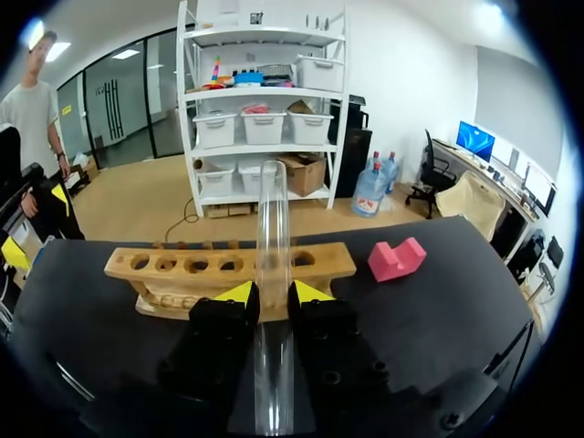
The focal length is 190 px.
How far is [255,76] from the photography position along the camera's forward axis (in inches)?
40.68

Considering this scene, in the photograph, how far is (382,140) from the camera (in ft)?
6.26

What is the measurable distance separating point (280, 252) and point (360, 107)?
210.8cm

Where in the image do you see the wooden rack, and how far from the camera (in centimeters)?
[183, 265], 14.7 centimeters

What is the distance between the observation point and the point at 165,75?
2043mm

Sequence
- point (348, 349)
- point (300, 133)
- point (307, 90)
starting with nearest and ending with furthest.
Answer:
point (348, 349) → point (307, 90) → point (300, 133)

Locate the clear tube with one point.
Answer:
(271, 220)

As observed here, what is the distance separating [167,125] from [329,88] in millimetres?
2721

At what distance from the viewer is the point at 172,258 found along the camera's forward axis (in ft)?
0.50

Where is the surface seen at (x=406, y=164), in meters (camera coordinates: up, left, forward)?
(0.636, -1.687, 2.107)

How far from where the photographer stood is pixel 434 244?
11.49 inches

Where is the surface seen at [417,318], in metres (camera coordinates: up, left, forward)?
(-0.141, -0.182, 0.176)

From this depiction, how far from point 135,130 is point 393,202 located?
4039 millimetres

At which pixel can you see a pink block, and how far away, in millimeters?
(397, 258), 218 millimeters

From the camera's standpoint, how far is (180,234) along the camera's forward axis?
1.39 meters

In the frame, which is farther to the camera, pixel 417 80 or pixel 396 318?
pixel 417 80

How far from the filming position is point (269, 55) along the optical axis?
125.8cm

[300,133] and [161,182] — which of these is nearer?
[300,133]

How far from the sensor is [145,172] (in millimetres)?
2338

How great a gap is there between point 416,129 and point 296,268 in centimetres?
260.5
